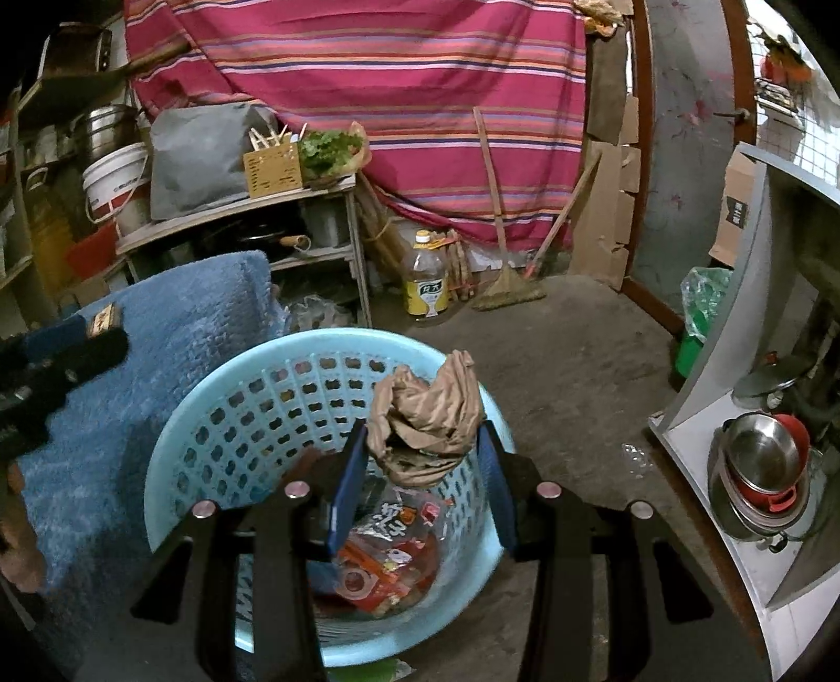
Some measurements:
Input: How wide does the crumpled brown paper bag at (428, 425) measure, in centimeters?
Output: About 4.3 centimeters, judging by the image.
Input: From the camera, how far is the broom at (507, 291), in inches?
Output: 50.3 inches.
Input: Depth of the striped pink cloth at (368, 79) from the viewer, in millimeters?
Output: 833 millimeters, roughly.
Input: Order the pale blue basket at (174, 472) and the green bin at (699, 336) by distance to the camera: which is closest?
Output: The pale blue basket is nearer.
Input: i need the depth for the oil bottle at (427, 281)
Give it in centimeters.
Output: The camera is 108.2 centimeters from the oil bottle at (427, 281).
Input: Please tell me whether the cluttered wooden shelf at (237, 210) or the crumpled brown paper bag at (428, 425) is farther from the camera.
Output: The cluttered wooden shelf, by depth.
